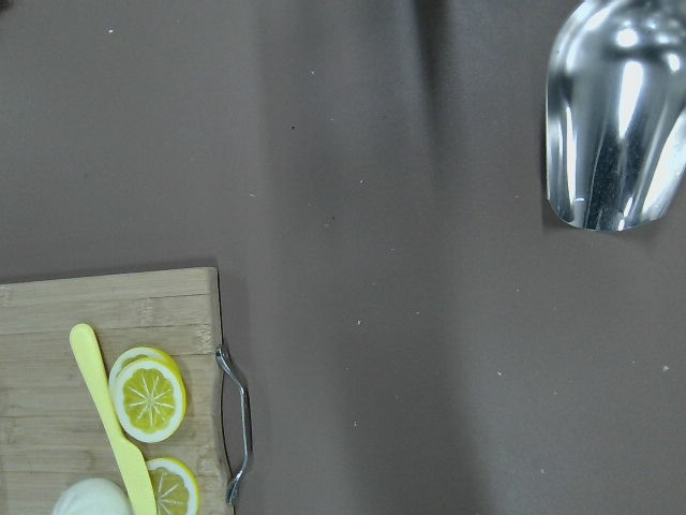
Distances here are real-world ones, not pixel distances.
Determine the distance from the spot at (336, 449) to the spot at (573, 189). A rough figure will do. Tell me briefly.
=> I'd say 24 cm.
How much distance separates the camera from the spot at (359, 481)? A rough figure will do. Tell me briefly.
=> Estimated at 36 cm.
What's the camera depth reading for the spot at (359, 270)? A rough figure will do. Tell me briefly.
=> It's roughly 36 cm from the lens.
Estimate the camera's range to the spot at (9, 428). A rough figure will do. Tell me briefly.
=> It's roughly 41 cm from the lens.
